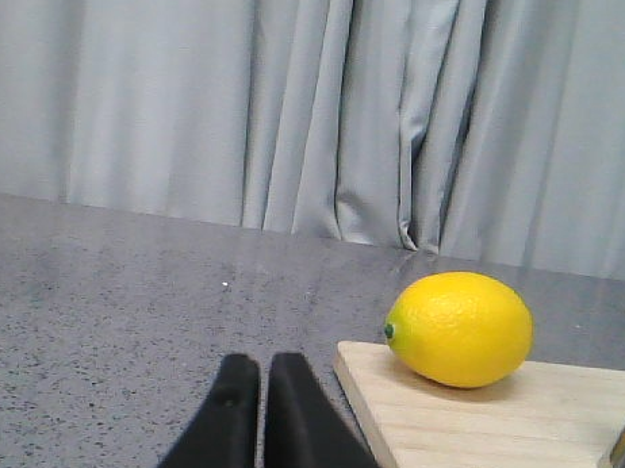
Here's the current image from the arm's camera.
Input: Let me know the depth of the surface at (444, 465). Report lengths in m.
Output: The depth is 0.318 m.
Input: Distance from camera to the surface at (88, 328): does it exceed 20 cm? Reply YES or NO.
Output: YES
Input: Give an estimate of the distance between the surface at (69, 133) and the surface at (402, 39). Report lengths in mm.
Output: Roughly 373 mm.
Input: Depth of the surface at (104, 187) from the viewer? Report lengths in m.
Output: Maybe 0.729 m.
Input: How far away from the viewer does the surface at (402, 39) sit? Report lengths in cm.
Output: The surface at (402, 39) sits about 70.0 cm away.
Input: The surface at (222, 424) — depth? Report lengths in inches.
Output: Looks like 3.5 in.
